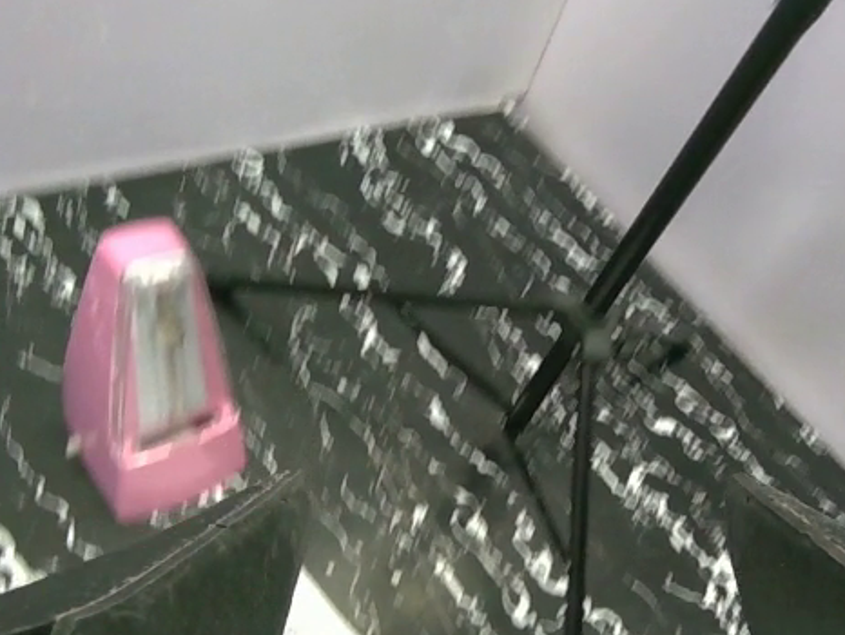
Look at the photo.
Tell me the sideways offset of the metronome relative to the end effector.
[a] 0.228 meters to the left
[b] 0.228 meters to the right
[a] 0.228 meters to the left
